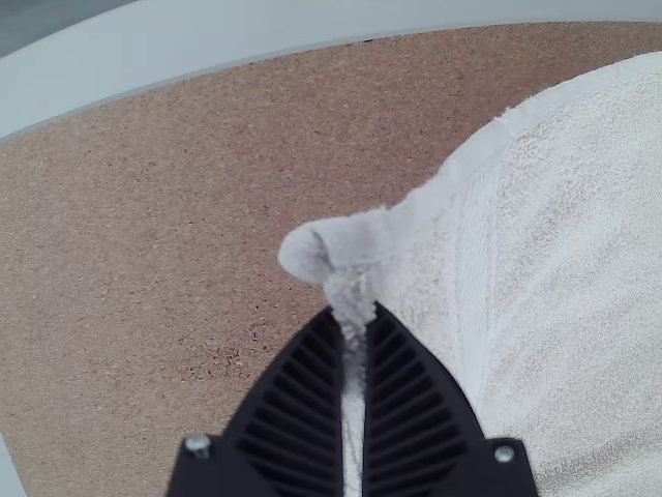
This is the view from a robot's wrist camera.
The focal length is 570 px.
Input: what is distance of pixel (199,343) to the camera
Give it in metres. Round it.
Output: 0.23
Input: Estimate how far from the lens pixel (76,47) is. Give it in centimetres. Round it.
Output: 21
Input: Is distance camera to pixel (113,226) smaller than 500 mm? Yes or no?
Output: Yes
